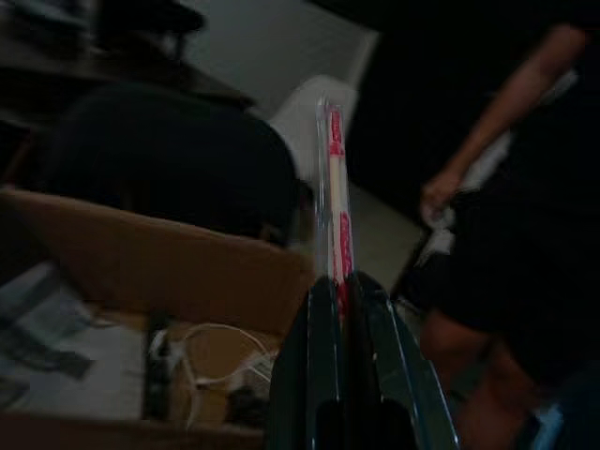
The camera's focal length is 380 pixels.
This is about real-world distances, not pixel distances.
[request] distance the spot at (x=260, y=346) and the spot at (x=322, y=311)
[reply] The distance is about 369 mm.
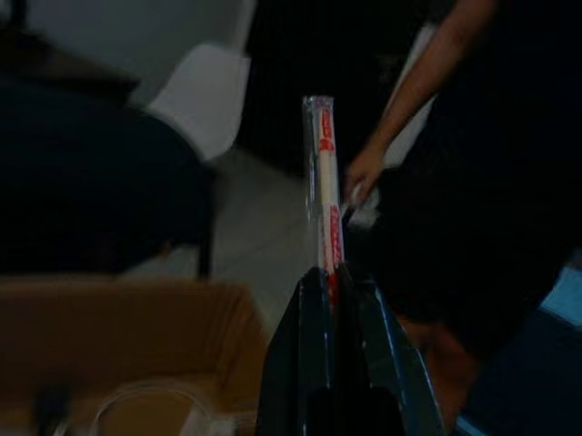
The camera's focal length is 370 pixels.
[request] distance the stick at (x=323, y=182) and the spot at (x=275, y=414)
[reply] The distance is about 84 mm.
